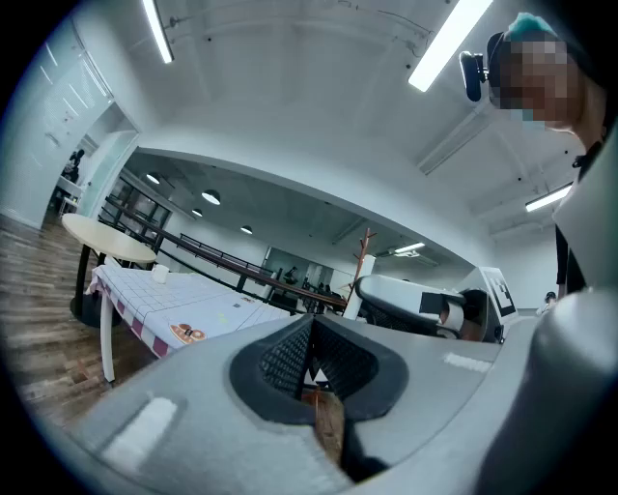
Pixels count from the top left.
[request] Please identify which of point column 332, row 120 and point column 260, row 254 is nearest the camera. Reply in plain English.
[reply] Point column 332, row 120 is closest.
[request] Let me know whether point column 199, row 146 is farther from the camera than 3 metres.
[reply] nope
[request] Need depth of point column 346, row 112 from the camera. Reply in plain English.
[reply] About 1.86 metres.
